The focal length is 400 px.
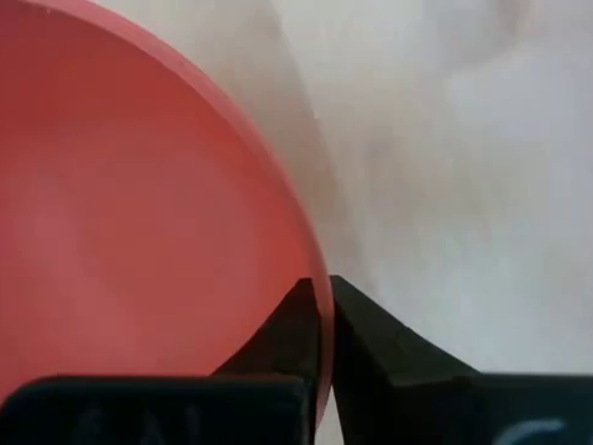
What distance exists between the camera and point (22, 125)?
0.114 metres

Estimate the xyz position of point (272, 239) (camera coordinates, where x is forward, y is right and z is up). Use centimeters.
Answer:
(11.8, -0.7, -0.5)

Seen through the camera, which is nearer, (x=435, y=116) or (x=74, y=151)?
(x=74, y=151)

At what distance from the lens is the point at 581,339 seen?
0.156 metres

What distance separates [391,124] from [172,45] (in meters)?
0.087

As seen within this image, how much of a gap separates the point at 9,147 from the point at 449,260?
155 mm

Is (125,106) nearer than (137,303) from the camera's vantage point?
Yes

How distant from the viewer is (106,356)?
132 mm

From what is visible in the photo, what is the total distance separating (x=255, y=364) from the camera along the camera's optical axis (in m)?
0.061

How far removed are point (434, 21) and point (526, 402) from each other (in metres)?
0.131

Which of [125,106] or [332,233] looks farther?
[332,233]

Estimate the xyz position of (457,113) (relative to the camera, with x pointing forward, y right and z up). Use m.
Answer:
(0.142, 0.056, 0.038)

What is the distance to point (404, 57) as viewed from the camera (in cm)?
13.9

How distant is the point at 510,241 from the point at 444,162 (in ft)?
0.127

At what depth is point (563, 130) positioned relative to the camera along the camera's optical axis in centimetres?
13.8

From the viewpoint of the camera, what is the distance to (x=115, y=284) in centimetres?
13.3

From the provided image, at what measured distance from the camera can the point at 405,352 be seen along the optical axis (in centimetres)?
6.6

